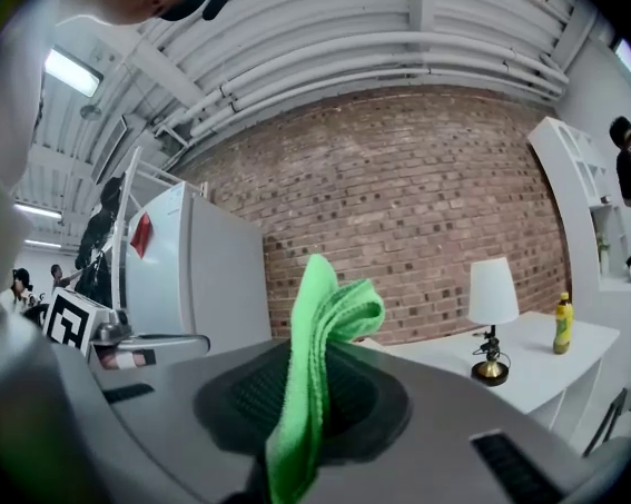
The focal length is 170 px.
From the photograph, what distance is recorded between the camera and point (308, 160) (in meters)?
1.06

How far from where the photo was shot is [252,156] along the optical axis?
3.914 ft

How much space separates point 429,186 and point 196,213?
118.2 centimetres

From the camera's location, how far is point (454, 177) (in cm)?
82.8

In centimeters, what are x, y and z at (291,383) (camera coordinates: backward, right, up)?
(-9.2, -1.5, -8.6)

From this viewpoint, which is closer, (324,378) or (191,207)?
(324,378)

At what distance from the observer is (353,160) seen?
0.99 metres

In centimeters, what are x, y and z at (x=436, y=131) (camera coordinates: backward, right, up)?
(-88.2, 84.7, 83.5)

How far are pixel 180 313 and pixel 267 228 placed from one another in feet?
2.45

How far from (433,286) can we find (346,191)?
0.72m

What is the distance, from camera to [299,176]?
105.7 centimetres

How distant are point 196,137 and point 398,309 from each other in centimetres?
206.2

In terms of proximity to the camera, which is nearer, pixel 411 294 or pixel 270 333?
pixel 411 294

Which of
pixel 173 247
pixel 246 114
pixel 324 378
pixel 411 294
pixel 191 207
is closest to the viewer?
pixel 324 378

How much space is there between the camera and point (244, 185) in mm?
1163

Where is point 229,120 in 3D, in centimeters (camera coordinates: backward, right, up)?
(-109.6, -70.2, 109.9)

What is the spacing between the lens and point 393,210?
2.927ft

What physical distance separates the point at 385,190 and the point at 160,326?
121.4cm

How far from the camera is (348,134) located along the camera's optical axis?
1.02 meters

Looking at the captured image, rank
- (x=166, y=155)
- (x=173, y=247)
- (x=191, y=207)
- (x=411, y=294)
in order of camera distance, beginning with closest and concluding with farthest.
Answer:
(x=173, y=247), (x=191, y=207), (x=411, y=294), (x=166, y=155)

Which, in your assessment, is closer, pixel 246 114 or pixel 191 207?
pixel 191 207

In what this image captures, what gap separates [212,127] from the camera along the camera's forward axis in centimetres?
111.3

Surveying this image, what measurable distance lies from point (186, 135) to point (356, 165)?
166.3 cm
